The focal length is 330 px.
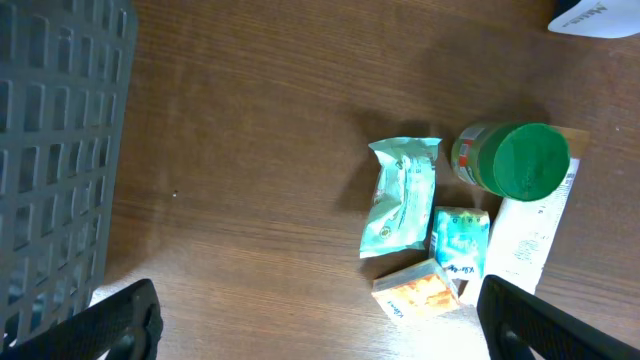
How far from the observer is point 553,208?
1.043 ft

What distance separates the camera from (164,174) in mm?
338

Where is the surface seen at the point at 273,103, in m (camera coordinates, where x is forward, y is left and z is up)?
(0.330, 0.049, 0.079)

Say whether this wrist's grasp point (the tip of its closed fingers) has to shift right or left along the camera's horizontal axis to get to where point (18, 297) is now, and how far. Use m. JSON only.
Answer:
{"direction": "left", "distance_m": 0.204}

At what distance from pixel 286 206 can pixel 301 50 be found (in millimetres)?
161

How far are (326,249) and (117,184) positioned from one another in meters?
0.232

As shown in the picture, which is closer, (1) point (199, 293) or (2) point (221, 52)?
(2) point (221, 52)

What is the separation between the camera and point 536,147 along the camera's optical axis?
264 millimetres

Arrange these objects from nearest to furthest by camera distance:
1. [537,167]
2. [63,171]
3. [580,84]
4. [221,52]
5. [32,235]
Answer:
[32,235]
[63,171]
[537,167]
[221,52]
[580,84]

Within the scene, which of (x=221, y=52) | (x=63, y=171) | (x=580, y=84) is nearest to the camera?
(x=63, y=171)

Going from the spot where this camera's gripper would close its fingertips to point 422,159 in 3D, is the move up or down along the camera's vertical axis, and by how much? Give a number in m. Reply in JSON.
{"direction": "up", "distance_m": 0.053}

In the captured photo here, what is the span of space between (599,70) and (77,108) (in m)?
0.489

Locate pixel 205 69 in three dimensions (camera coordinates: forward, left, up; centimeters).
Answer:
(32.1, 11.5, 11.1)

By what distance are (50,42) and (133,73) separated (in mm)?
128

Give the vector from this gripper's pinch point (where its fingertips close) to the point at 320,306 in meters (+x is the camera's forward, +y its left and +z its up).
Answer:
(0.278, 0.000, -0.111)

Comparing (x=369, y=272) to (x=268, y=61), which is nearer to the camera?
(x=268, y=61)

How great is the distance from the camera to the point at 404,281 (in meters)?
0.338

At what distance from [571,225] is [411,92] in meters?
0.243

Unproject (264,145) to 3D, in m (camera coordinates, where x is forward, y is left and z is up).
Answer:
(0.337, 0.059, 0.037)

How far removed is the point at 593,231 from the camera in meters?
0.371

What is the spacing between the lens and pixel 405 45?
325 mm

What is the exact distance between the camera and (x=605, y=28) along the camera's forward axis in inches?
12.15

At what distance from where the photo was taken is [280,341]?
0.379 m

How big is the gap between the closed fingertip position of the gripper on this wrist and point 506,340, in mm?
50

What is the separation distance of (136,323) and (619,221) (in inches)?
19.07

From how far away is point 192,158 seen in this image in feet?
1.102

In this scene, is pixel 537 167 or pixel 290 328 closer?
pixel 537 167
